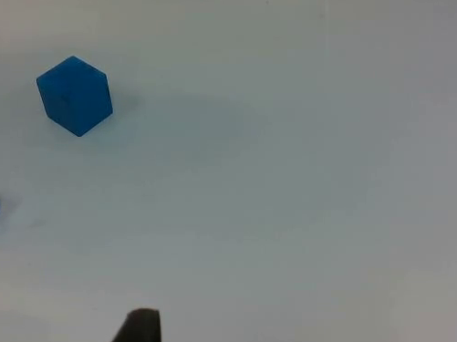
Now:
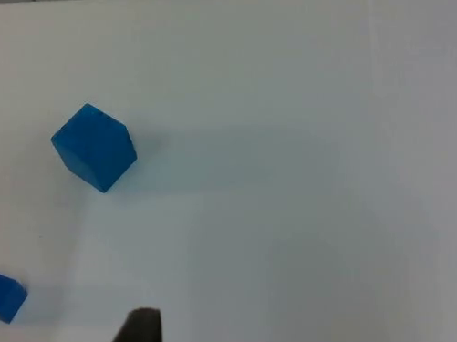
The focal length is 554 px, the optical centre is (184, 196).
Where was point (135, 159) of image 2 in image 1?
[111, 113]
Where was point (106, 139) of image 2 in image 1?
[87, 83]
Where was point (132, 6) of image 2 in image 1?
[120, 2]
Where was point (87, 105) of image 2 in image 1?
[72, 57]
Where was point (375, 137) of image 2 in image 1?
[323, 111]
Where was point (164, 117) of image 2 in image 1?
[140, 84]
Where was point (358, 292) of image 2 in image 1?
[300, 224]
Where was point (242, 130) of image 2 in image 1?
[208, 99]
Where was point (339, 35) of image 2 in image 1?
[298, 36]
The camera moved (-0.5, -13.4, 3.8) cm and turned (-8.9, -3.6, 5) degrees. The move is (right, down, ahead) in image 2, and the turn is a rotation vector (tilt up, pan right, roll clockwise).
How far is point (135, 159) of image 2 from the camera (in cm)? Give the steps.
In image 1: (111, 113)
Lens distortion: small
Without the rotation = (111, 113) rotated by (8.9, 3.6, -5) degrees = (133, 29)
Disparity in y = 29 - 159 = -130 px
Pixels from centre = 29 - 196 = -167 px
Depth = (focal length × move down - pixels from centre × move ahead) / disparity = (554 × (-13.4) - (-167) × 3.8) / (-130) = (-7423.6 - (-634.6)) / (-130) = -6789 / (-130) = 52.2 cm
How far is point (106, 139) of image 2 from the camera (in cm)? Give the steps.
In image 1: (87, 83)
Lens distortion: small
Without the rotation = (87, 83) rotated by (8.9, 3.6, -5) degrees = (105, -1)
Disparity in y = -1 - 139 = -140 px
Pixels from centre = -1 - 196 = -197 px
Depth = (focal length × move down - pixels from centre × move ahead) / disparity = (554 × (-13.4) - (-197) × 3.8) / (-140) = (-7423.6 - (-748.6)) / (-140) = -6675 / (-140) = 47.7 cm
